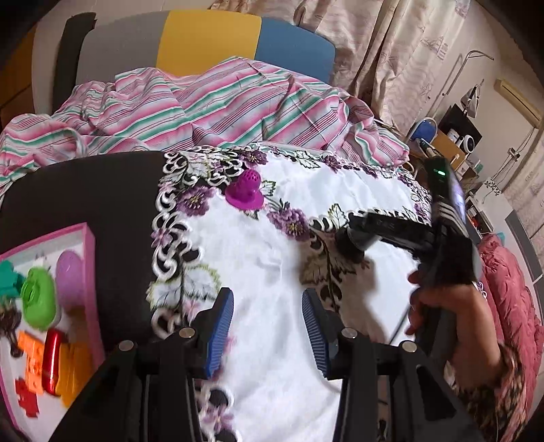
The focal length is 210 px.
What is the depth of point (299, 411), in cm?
14.4
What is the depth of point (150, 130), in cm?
39.1
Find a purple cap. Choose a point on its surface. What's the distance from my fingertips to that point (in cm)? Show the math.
Where the fingertips would meet: pixel (267, 291), depth ≈ 13.1 cm
Purple cap: pixel (246, 190), depth ≈ 26.5 cm
Forward = object depth − fingertip depth = 26.5 − 13.1 = 13.4 cm
Right of the fingertips ≈ -2.7 cm
Down from the fingertips ≈ -9.5 cm
Distance = √(forward² + right² + down²) = √(13.4² + (-2.7)² + (-9.5)²) = 16.6 cm
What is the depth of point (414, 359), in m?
0.05
